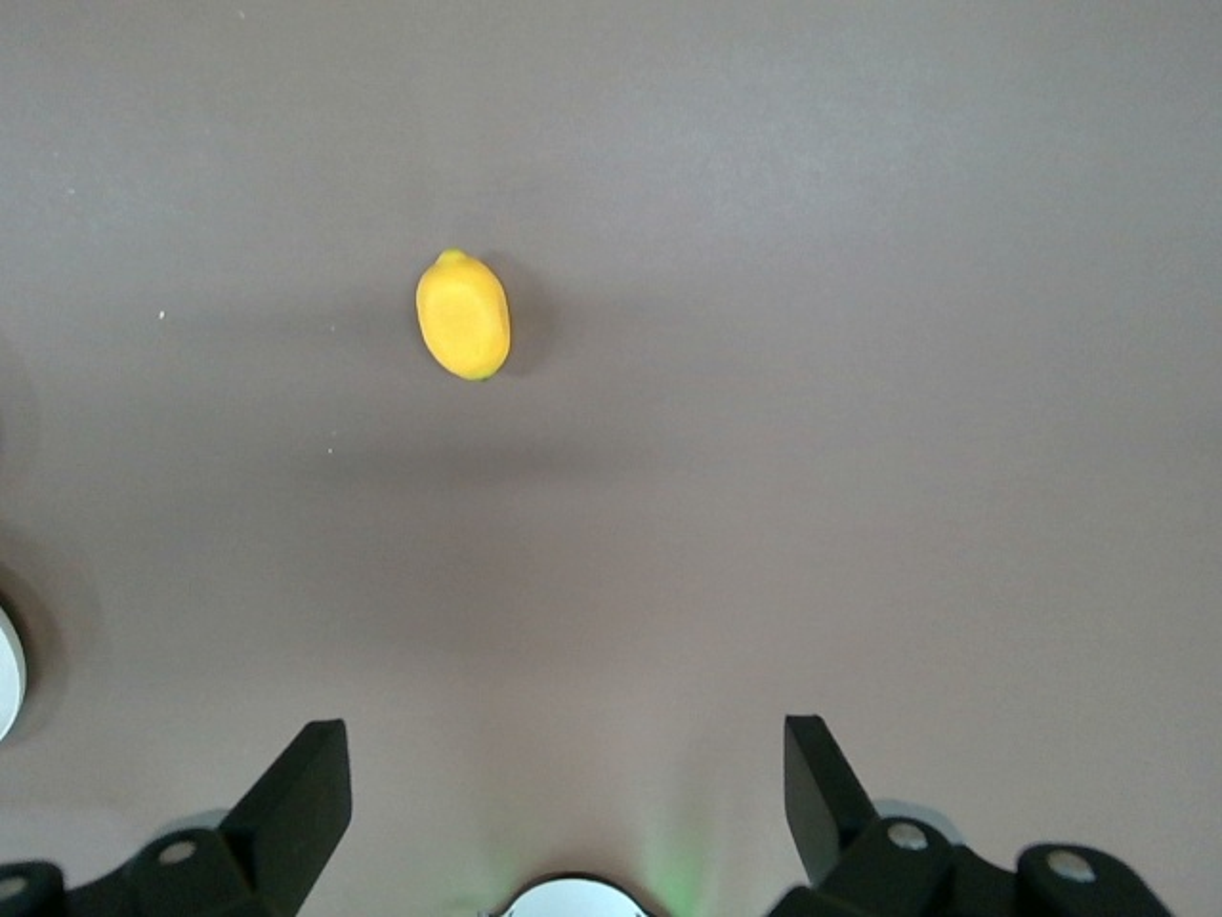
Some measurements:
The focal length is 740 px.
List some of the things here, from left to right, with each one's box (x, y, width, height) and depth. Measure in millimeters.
- white round object: [0, 609, 27, 130]; 626 mm
- yellow lemon: [416, 248, 94, 132]; 501 mm

